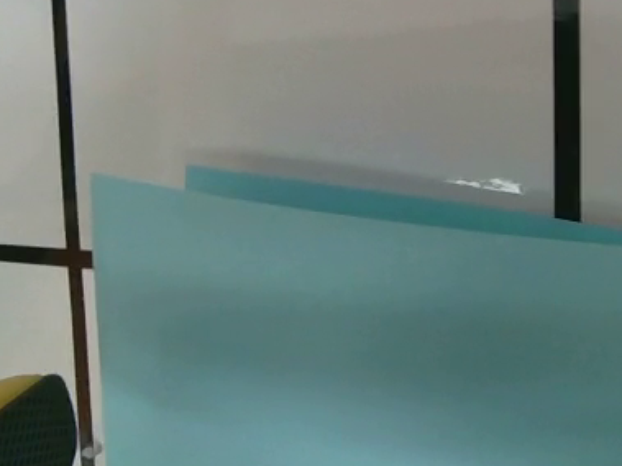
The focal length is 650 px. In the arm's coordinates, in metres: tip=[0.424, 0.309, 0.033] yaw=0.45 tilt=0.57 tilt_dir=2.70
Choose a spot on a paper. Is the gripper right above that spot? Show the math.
Paper: at (401, 389)
Going straight down, the gripper lands at: (409, 376)
Gap right in the picture ≈ -0.001 m
Gap up in the picture ≈ -0.003 m
Picture right, in the arm's axes = (cos(yaw), sin(yaw)) = (cos(0.45), sin(0.45)) = (0.900, 0.435)
Picture up, in the arm's axes = (-sin(yaw), cos(yaw)) = (-0.435, 0.900)
Move = gap right × picture right + gap up × picture up = -0.001 × (0.900, 0.435) + (-0.003) × (-0.435, 0.900) = (0.000, -0.003) m
New position = tip + move = (0.424, 0.309) + (0.000, -0.003) = (0.424, 0.306) m
Distance to move = √(0.000² + (-0.003)²) = 0.003 m
Lined up (within 0.02 m)? 0.003 < 0.02, so yes
